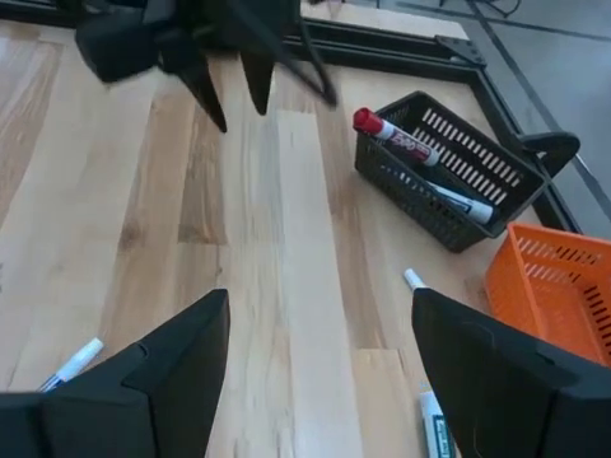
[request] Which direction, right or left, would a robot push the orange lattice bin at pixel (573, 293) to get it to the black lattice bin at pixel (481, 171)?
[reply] left
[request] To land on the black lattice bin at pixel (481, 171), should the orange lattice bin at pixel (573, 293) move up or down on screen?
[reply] up
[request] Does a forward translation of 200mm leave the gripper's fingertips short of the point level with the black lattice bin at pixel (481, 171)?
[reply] Yes.
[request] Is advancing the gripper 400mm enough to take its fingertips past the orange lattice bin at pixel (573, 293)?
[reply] Yes.
